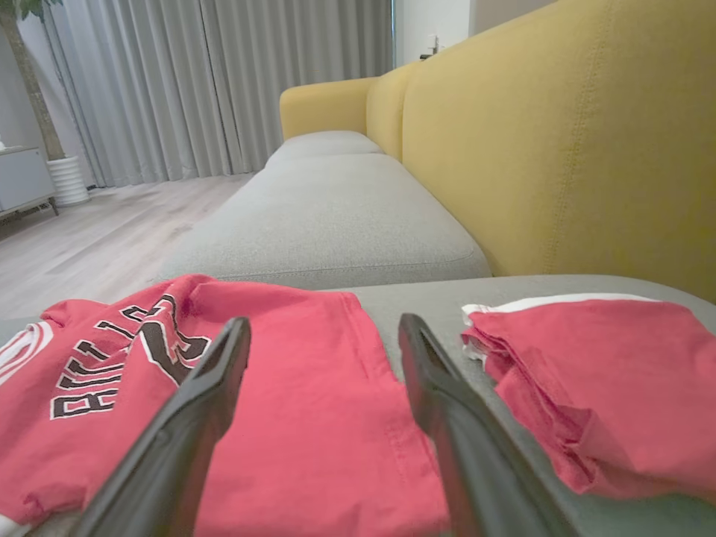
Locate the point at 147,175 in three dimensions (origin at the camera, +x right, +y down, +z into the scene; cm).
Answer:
(-202.5, -90.0, 340.5)

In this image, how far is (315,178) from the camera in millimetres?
1006

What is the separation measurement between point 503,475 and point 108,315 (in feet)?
1.15

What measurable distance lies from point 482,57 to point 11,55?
3533 mm

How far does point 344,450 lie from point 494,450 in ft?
0.47

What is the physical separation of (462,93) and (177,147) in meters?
3.24

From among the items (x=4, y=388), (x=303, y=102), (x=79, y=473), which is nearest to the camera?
(x=79, y=473)

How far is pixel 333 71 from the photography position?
3250 millimetres

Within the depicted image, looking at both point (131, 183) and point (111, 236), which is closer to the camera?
point (111, 236)

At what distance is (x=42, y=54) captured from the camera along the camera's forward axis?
287.4 cm

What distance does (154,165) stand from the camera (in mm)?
3375

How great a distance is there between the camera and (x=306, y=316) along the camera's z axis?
30.3 cm

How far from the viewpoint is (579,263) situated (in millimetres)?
538

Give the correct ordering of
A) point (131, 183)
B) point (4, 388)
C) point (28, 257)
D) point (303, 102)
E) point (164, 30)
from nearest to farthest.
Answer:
point (4, 388) → point (28, 257) → point (303, 102) → point (164, 30) → point (131, 183)

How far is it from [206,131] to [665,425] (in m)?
3.74

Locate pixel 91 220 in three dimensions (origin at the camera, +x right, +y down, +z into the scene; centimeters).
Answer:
(-176.4, -32.6, 227.7)

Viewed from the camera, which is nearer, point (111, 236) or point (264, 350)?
point (264, 350)

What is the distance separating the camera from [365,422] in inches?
8.10

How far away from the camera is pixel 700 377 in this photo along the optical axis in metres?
0.23

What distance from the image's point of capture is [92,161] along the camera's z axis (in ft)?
10.82

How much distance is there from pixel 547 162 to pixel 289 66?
3.22m

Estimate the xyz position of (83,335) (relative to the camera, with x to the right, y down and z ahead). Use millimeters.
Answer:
(-229, 55, 278)

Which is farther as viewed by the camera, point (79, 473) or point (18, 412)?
point (18, 412)
